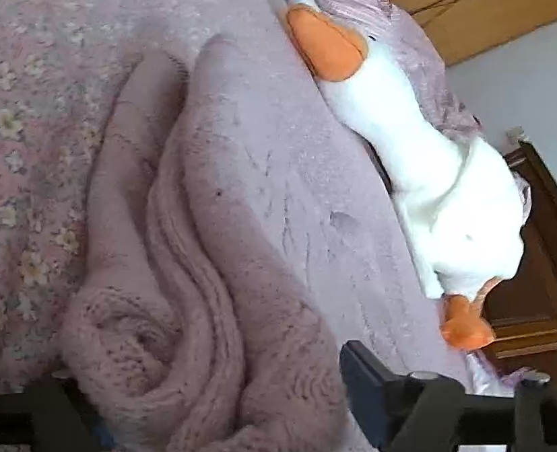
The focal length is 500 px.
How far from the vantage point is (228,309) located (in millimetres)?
125

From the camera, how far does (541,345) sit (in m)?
1.374

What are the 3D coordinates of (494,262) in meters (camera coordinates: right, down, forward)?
(0.472, 0.077, 1.034)

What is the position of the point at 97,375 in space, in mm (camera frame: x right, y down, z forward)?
(-40, 33, 104)

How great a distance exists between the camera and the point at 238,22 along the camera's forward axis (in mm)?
432

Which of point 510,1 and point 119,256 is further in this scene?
point 510,1

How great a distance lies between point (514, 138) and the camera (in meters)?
2.142

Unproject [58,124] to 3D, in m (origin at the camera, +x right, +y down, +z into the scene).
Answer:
(-0.075, -0.036, 0.161)

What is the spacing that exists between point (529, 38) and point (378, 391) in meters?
3.064

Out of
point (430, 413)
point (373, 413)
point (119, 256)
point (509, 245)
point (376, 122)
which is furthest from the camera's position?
point (509, 245)

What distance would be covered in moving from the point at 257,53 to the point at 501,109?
225.0 centimetres

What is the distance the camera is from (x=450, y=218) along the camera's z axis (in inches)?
34.67

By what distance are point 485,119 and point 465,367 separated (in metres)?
1.682

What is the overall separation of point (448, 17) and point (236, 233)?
2845 mm

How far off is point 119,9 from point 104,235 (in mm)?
149

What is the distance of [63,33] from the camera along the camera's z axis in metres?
0.180

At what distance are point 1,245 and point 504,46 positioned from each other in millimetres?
3066

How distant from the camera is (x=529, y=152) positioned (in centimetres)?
202.0

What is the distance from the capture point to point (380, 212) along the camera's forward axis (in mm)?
727

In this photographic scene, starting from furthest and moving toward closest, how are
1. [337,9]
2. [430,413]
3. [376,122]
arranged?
[337,9] > [376,122] > [430,413]

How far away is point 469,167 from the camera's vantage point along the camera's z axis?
851mm

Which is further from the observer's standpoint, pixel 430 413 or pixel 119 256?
pixel 119 256

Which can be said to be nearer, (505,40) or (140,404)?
(140,404)
